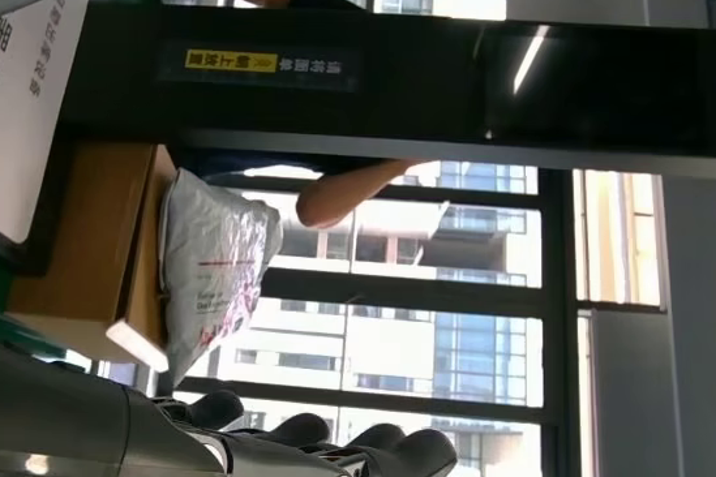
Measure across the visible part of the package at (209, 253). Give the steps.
Physical size ≈ 21.6 cm
Opposite edges: (168, 354), (234, 193)
Size in pixels = √((234 - 168)² + (354 - 193)²) = 174 px
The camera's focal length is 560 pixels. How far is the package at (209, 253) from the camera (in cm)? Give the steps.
Depth = focal length × physical size / size in pixels = 560 × 21.6 / 174 = 69.5 cm
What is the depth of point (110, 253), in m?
0.582
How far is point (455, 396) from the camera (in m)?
3.217
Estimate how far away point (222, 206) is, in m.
0.672
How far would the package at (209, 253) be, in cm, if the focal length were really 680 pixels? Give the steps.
Depth = focal length × physical size / size in pixels = 680 × 21.6 / 174 = 84.4 cm
